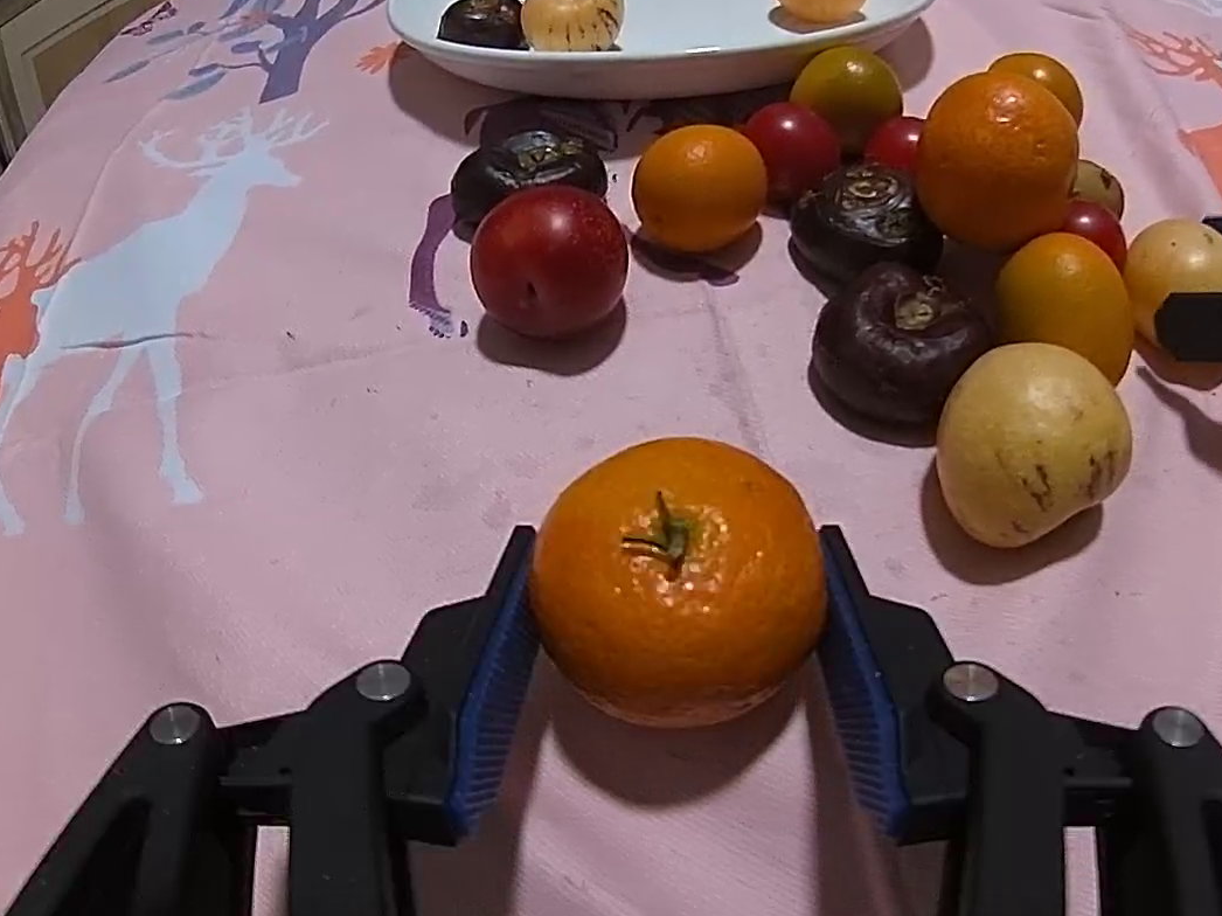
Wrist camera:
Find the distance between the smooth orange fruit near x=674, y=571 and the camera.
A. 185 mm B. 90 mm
B.
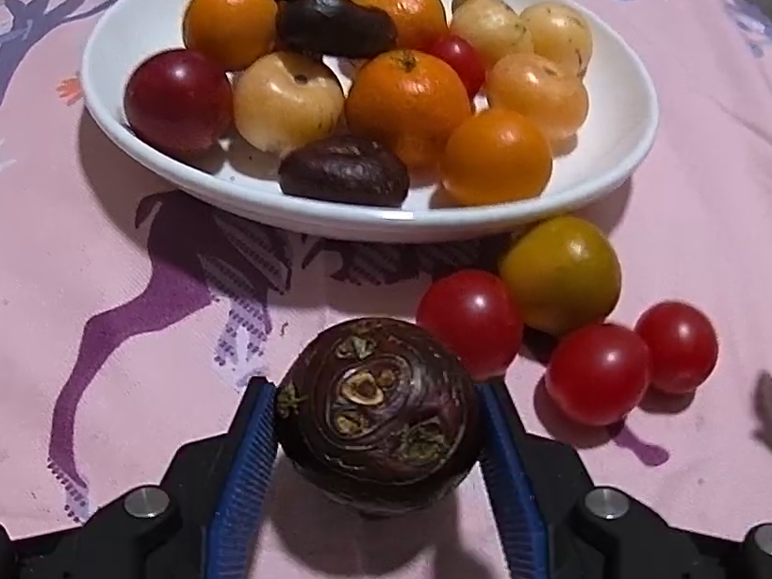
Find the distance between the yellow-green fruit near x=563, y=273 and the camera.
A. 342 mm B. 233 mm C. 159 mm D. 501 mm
C.
